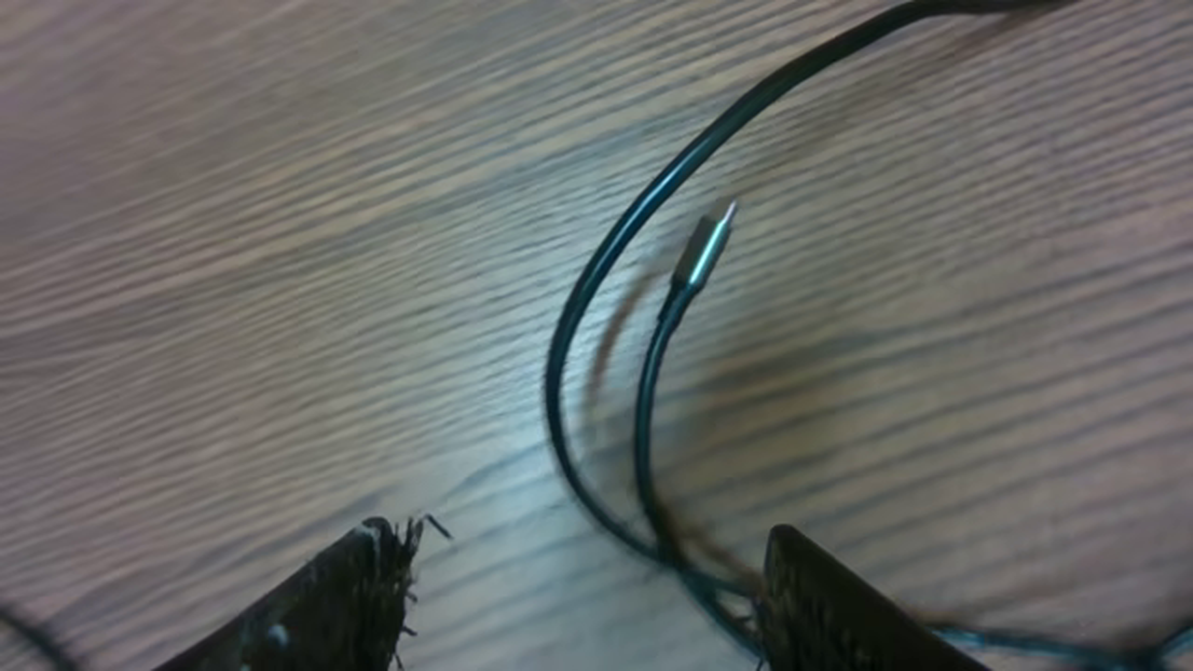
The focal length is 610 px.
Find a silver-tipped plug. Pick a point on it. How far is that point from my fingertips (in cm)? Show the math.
Where the fingertips would meet: pixel (590, 554), depth ≈ 9.5 cm
Silver-tipped plug: pixel (711, 235), depth ≈ 18.8 cm
Forward = object depth - fingertip depth = 18.8 - 9.5 = 9.3 cm
Right of the fingertips ≈ 3.7 cm
Down from the fingertips ≈ -6.5 cm
Total distance = √(forward² + right² + down²) = √(9.3² + 3.7² + (-6.5)²) = 11.9 cm
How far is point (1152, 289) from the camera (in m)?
0.17
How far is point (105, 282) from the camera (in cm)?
22.0
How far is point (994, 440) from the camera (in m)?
0.18
